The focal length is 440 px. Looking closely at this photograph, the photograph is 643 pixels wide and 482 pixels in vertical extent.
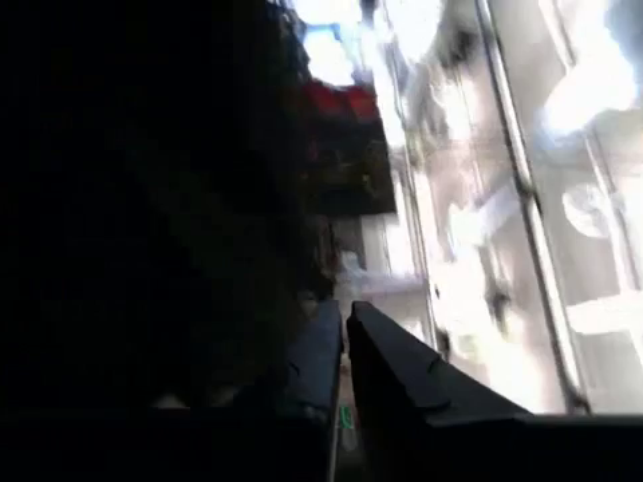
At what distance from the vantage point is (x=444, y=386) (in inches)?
2.53

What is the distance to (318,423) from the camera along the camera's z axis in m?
0.035

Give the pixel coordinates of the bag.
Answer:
[70,201]

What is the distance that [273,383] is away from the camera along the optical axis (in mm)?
64

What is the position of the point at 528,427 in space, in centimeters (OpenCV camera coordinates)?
(1.7, 1.5, 3.6)

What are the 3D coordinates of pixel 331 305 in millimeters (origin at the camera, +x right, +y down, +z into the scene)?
(2, 15, 99)

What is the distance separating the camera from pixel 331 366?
0.070 meters

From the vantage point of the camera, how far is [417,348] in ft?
0.253

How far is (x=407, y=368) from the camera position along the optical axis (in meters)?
0.069

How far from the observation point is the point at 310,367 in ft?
0.225

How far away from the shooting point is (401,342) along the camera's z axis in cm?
8.0
